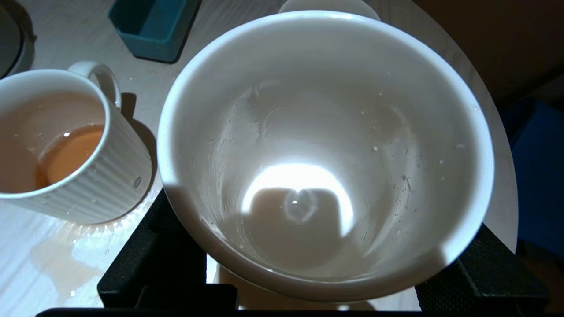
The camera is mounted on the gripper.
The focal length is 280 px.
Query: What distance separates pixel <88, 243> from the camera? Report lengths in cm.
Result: Roughly 24.4 cm from the viewpoint.
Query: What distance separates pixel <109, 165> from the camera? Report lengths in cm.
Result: Roughly 19.9 cm from the viewpoint.
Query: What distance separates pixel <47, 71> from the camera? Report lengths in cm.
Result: Roughly 19.8 cm from the viewpoint.
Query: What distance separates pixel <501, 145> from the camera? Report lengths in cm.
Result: Roughly 32.2 cm from the viewpoint.
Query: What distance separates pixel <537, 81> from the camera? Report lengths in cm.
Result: Roughly 57.1 cm from the viewpoint.
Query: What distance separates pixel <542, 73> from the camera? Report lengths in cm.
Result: Roughly 55.0 cm from the viewpoint.
